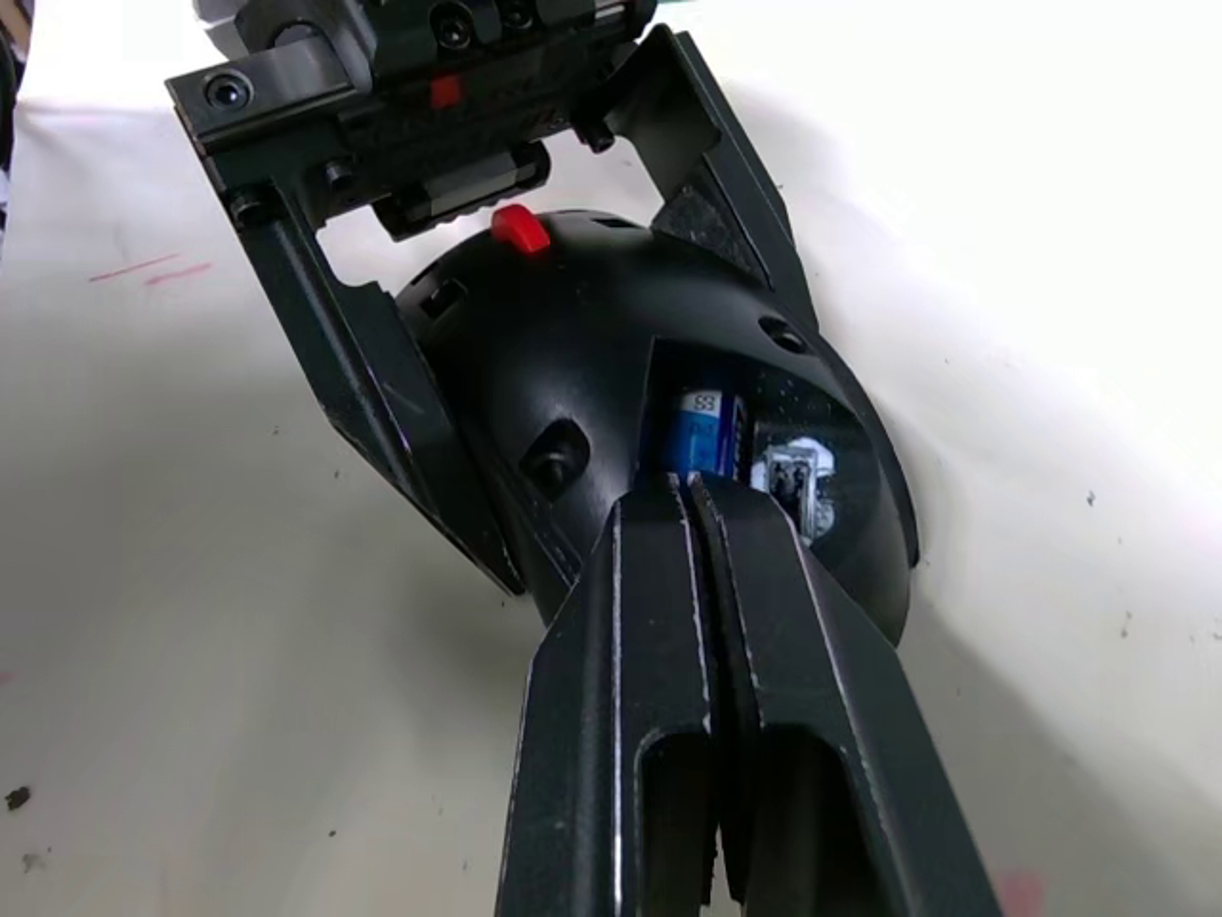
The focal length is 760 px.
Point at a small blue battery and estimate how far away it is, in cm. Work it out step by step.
Pixel: (711, 419)
Opposite edges: (670, 430), (742, 437)
Apparent size = √((742 - 670)² + (437 - 430)²) = 72 px
Real size ≈ 1.1 cm
Depth = focal length × real size / apparent size = 760 × 1.1 / 72 = 11.6 cm
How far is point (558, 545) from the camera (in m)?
0.105
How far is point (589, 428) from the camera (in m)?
0.106
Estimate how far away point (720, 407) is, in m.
0.112
